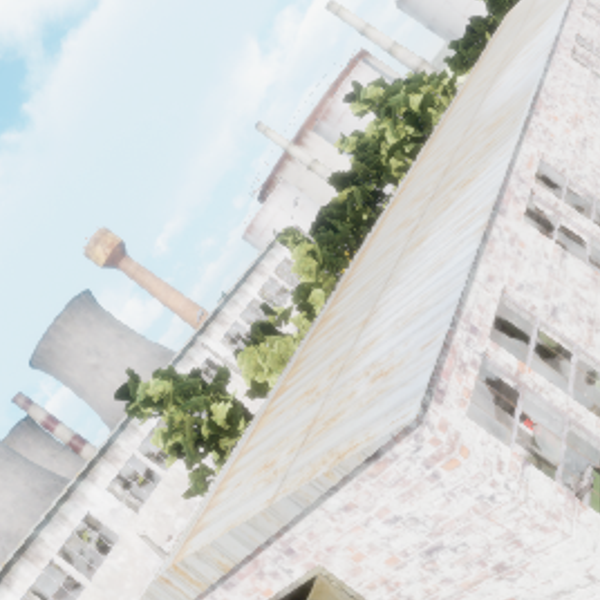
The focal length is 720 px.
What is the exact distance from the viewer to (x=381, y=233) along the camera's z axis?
22903mm

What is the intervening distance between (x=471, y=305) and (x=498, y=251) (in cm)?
209

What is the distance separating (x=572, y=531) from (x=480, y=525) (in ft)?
3.43

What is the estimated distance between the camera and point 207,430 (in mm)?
28228

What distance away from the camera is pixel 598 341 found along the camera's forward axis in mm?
13449

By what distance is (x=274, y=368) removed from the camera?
34111 mm

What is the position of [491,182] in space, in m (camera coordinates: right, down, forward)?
(3.66, -2.28, 16.05)

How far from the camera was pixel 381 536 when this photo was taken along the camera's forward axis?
10682 mm

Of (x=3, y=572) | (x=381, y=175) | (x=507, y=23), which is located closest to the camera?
(x=3, y=572)

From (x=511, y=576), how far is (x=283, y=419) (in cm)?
546

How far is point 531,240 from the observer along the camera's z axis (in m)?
14.8

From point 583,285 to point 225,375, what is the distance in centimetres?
1770

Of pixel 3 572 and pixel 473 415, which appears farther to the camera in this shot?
pixel 3 572

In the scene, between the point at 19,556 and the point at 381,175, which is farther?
the point at 381,175

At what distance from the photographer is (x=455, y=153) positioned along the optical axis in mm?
23238

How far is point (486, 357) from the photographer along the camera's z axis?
1157 cm

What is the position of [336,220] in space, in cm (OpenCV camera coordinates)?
(173, -444, 4409)

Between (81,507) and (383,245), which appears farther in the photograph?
(81,507)

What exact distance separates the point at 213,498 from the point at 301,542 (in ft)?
10.3

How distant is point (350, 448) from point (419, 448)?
3.03 ft

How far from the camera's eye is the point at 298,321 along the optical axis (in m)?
36.1

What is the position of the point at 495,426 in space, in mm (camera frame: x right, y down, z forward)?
(3866, 2711, 15843)

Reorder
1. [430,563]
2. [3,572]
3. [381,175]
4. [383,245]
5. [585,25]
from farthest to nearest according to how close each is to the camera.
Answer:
[381,175]
[3,572]
[585,25]
[383,245]
[430,563]
